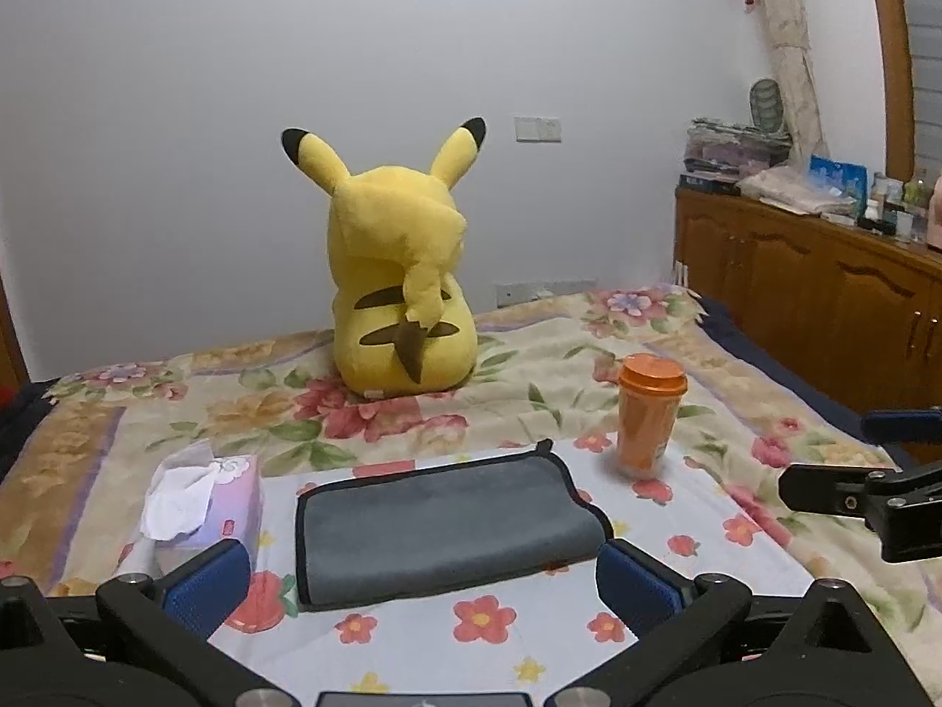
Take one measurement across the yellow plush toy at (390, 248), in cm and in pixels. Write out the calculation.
True size ≈ 36.3 cm
Opposite edges: (385, 166), (399, 396)
Size in pixels = √((399 - 385)² + (396 - 166)²) = 230 px
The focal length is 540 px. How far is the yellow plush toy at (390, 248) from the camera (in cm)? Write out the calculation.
Distance = focal length × true size / size in pixels = 540 × 36.3 / 230 = 85.2 cm
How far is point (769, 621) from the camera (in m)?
0.08
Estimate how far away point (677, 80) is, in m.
1.61
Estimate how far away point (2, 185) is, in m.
1.31
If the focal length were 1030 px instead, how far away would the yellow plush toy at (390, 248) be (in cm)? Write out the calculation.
Distance = focal length × true size / size in pixels = 1030 × 36.3 / 230 = 162.6 cm
